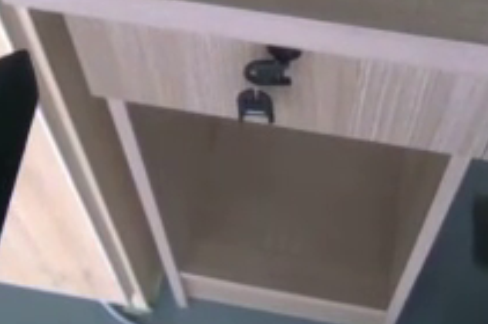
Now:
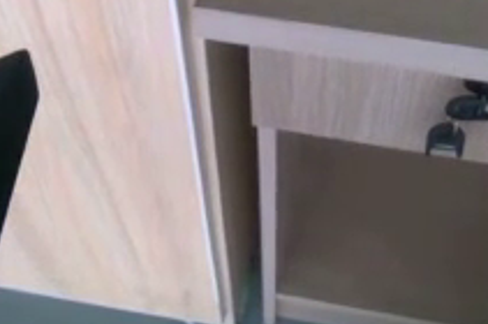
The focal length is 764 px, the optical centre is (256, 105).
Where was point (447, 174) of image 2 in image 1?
[358, 157]
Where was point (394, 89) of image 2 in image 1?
[206, 56]
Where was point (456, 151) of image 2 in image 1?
[267, 117]
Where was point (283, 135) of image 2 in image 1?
[132, 107]
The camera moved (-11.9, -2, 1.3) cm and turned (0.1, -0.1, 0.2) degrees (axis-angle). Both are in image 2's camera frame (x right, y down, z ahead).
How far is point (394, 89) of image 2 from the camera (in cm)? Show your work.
In image 1: (206, 56)
Lens distortion: small
Without the rotation = (206, 56) rotated by (-0.1, 0.1, -0.2) degrees = (207, 58)
Disparity in x = 207 - 394 = -187 px
Pixels from centre = 207 - 256 = -49 px
Depth = (focal length * move right - pixels from centre * move ahead) / disparity = (764 * (-11.9) - (-49) * 1.3) / (-187) = (-9091.6 - (-63.7)) / (-187) = -9027.9 / (-187) = 48.3 cm
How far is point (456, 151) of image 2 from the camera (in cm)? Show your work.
In image 1: (267, 117)
Lens distortion: small
Without the rotation = (267, 117) rotated by (-0.1, 0.1, -0.2) degrees = (268, 118)
Disparity in x = 268 - 456 = -188 px
Pixels from centre = 268 - 256 = 12 px
Depth = (focal length * move right - pixels from centre * move ahead) / disparity = (764 * (-11.9) - 12 * 1.3) / (-188) = (-9091.6 - 15.6) / (-188) = -9107.2 / (-188) = 48.4 cm
